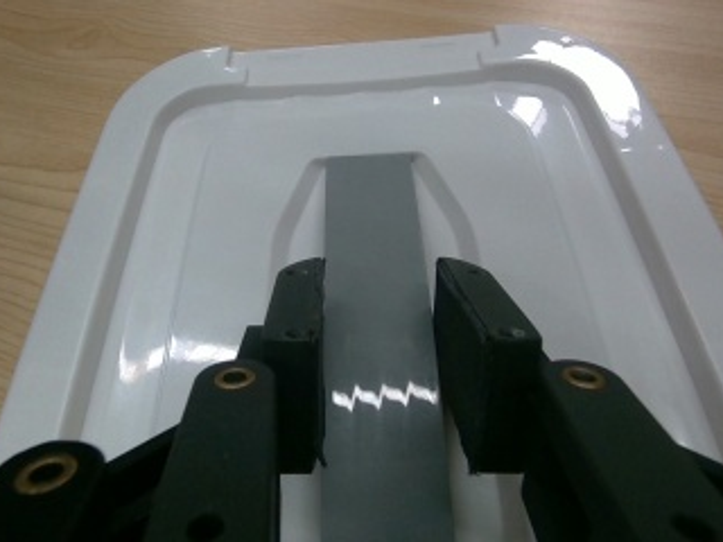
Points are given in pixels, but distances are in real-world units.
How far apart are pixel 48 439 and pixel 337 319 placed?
0.078 m

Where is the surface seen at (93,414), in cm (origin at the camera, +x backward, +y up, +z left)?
(-11.9, -3.6, 6.7)

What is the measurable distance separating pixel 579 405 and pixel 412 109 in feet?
0.419

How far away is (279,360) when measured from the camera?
0.074 meters

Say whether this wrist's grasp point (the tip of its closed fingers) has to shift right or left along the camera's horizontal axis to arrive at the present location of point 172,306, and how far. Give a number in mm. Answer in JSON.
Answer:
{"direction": "left", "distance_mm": 56}

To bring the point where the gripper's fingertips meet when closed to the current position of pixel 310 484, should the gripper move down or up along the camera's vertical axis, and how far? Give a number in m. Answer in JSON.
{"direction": "down", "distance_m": 0.032}

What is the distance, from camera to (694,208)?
14.4 cm

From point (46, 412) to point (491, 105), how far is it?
0.528 feet

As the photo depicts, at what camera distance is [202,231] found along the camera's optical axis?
0.478 feet

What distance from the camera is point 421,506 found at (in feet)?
0.262

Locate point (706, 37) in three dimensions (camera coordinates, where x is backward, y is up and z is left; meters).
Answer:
(-0.182, 0.084, -0.124)

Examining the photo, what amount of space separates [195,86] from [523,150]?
114 mm

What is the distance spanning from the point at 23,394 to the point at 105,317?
2.7 centimetres

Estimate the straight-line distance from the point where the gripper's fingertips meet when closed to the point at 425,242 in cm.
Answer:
2.6

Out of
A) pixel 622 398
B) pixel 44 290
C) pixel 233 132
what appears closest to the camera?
pixel 622 398

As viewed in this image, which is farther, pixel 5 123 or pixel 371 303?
pixel 5 123

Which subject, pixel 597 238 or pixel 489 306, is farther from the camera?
pixel 597 238

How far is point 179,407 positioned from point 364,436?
0.056m

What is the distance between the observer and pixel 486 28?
190 millimetres

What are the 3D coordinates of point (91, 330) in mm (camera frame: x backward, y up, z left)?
(-129, -16, 73)

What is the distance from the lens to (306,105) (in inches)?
6.79

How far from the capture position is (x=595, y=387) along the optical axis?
69 millimetres

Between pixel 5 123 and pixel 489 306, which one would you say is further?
pixel 5 123

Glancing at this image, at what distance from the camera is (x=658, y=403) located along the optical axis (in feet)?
0.385

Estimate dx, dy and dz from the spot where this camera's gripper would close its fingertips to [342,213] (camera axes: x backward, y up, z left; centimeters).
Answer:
(-1.9, 2.2, 0.9)

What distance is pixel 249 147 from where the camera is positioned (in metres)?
0.163

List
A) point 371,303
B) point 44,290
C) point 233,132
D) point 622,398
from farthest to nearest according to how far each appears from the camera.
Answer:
1. point 233,132
2. point 44,290
3. point 371,303
4. point 622,398
